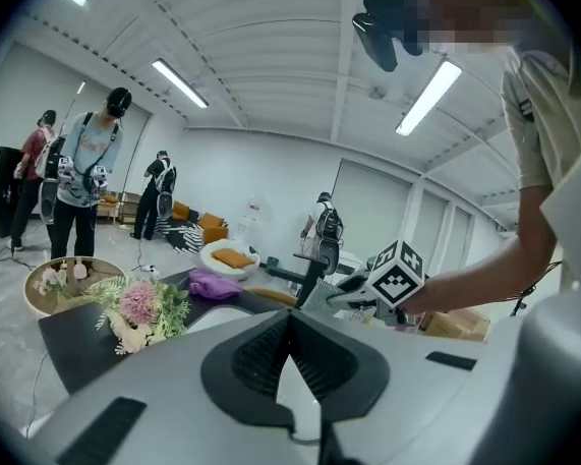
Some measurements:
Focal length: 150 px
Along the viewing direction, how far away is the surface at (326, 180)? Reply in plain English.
Looks like 2.87 meters.

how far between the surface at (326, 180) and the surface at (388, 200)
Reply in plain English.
It's about 1.35 meters.

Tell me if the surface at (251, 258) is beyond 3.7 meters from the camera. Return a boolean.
False

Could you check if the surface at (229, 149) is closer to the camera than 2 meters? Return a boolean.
False

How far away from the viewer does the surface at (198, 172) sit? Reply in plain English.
Close to 3.20 meters.

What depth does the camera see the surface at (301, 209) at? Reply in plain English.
Roughly 2.92 meters from the viewpoint.

